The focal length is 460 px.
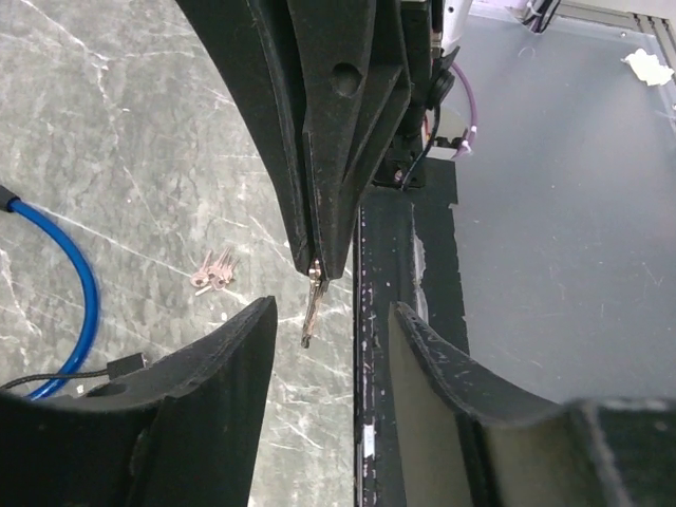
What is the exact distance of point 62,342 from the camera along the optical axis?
17.19 inches

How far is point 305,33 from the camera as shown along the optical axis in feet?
0.36

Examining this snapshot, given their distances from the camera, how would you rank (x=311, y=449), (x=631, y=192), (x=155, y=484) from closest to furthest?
(x=155, y=484)
(x=311, y=449)
(x=631, y=192)

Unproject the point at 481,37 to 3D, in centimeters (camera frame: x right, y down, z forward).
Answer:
(22.8, -34.3, 71.6)

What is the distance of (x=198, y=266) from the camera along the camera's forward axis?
488 millimetres

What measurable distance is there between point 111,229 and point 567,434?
0.53 m

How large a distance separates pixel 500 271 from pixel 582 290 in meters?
0.11

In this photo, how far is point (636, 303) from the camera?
0.55 m

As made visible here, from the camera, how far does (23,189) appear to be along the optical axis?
0.50m

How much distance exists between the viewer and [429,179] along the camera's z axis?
0.58 m

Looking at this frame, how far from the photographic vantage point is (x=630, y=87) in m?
0.73

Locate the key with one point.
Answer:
[311, 308]

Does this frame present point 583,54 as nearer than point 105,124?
No

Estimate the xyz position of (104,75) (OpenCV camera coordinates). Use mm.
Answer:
(-293, -223, 577)

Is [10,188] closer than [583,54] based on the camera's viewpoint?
Yes

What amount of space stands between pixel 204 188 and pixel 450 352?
1.557 feet

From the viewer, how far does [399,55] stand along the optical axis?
0.473 feet

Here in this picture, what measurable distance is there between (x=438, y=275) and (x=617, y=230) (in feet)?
0.89
